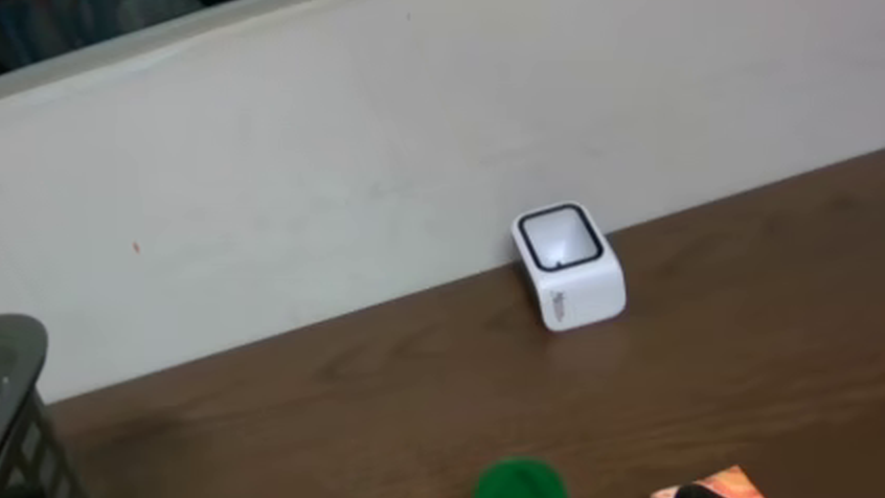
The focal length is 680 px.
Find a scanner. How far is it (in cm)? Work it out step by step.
Position in the image: (570, 268)
Edges: (551, 206), (592, 323)
Apparent size = √((592 - 551)² + (323 - 206)²) = 124 px
Actual size ≈ 13.4 cm
Distance = focal length · actual size / apparent size = 680 · 13.4 / 124 = 73.5 cm
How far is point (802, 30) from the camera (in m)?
0.733
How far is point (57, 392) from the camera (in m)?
0.838
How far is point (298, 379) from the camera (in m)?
0.759
